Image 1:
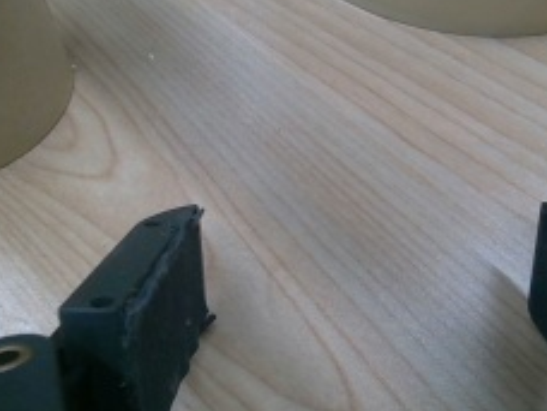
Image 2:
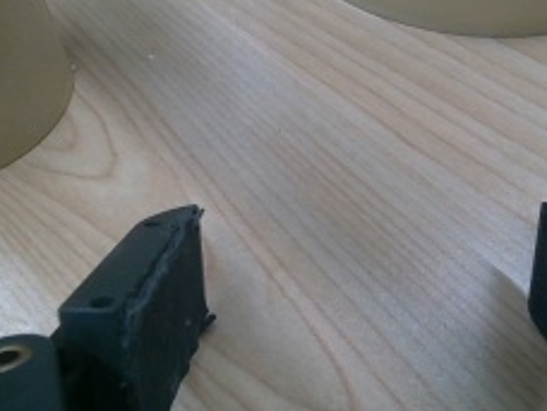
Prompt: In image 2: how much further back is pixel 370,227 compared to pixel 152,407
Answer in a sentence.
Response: The additional distance from the camera to pixel 370,227, beyond pixel 152,407, is 4.4 cm.

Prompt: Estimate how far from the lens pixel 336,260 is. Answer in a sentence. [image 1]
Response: The distance between the camera and pixel 336,260 comes out to 11.1 cm.

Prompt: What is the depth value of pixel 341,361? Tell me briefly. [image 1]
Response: Judging by eye, pixel 341,361 is 10.0 cm from the camera.

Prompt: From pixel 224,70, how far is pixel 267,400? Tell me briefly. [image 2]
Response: Between pixel 224,70 and pixel 267,400, the distance is 8.5 cm.

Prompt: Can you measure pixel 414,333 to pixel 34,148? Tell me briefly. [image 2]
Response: The distance from pixel 414,333 to pixel 34,148 is 9.9 cm.

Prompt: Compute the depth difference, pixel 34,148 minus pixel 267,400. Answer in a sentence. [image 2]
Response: Measured from the camera, pixel 34,148 sits behind pixel 267,400 by 3.5 cm.

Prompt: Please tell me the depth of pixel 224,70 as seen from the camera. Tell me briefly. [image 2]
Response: Along the camera's viewing axis, pixel 224,70 is 14.1 cm out.

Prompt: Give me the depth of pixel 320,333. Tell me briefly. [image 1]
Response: The distance between the lens and pixel 320,333 is 10.3 cm.

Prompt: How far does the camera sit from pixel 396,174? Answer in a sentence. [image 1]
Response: The estimated depth of pixel 396,174 from the camera is 12.0 cm.

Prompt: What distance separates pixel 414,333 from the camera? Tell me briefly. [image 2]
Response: The camera is separated from pixel 414,333 by 10.2 cm.

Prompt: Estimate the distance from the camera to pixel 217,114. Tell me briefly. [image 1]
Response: The camera sees pixel 217,114 at a depth of 13.3 cm.

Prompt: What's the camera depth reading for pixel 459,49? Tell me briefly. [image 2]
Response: The photo places pixel 459,49 at a depth of 13.8 cm.

